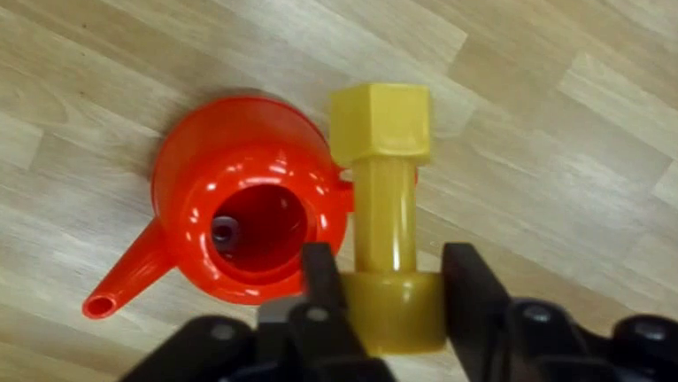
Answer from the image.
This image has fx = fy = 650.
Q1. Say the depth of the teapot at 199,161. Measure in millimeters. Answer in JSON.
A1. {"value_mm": 312}

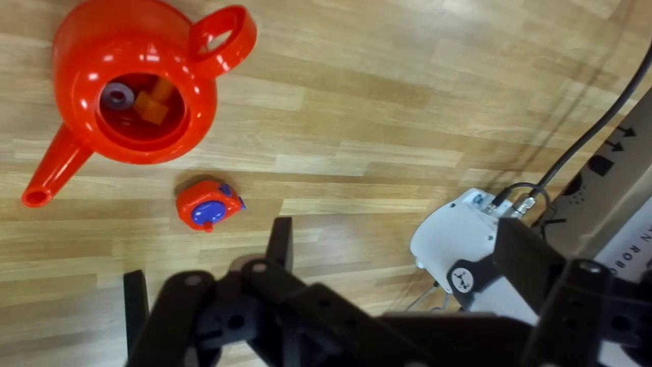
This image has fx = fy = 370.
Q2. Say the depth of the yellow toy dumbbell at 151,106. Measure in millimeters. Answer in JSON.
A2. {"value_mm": 290}

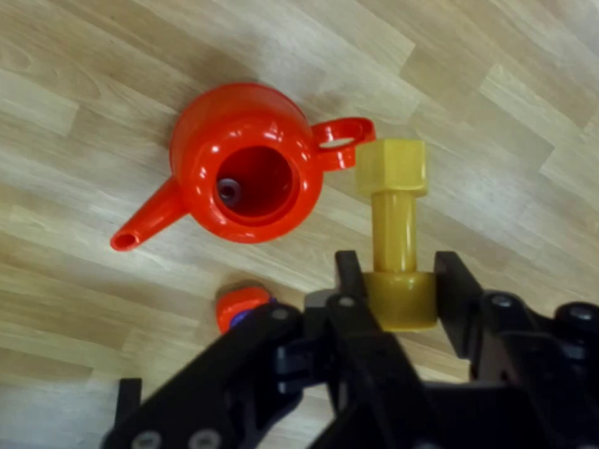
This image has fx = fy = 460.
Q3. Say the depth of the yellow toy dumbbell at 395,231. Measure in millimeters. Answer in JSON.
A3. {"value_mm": 161}

